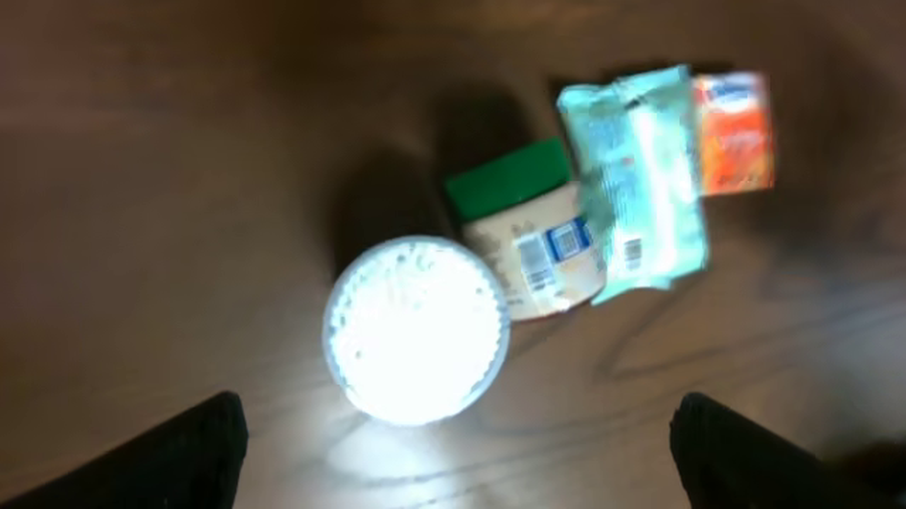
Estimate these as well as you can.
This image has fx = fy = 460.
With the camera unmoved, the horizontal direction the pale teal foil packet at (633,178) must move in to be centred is left.
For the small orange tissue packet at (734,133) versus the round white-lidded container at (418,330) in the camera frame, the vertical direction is up.
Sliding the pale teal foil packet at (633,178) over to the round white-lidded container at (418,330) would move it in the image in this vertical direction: down.
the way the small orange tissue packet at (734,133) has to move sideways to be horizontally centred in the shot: left.
